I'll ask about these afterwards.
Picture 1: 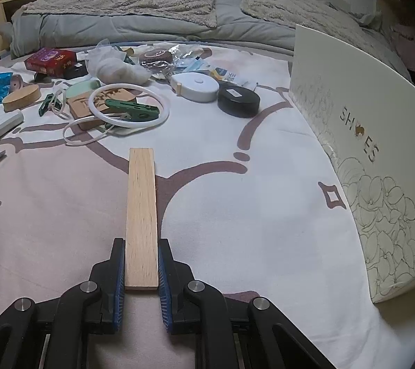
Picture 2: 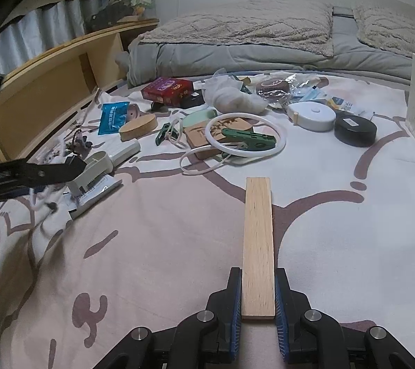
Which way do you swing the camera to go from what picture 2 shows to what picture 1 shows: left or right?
right
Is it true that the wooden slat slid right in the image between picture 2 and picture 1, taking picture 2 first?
no
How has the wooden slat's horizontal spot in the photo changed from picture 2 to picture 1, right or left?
left
